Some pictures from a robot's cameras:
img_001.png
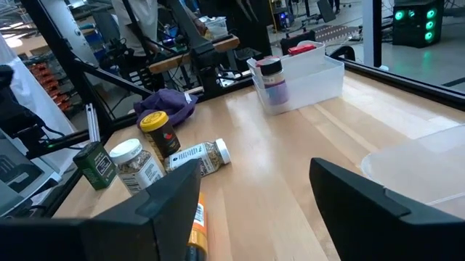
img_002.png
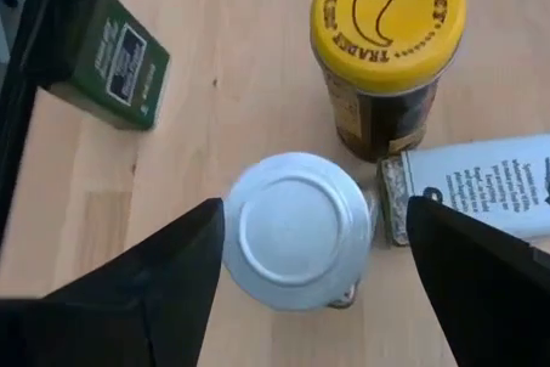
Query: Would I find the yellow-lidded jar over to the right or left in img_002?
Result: right
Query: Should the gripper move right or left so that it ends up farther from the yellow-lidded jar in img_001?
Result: right
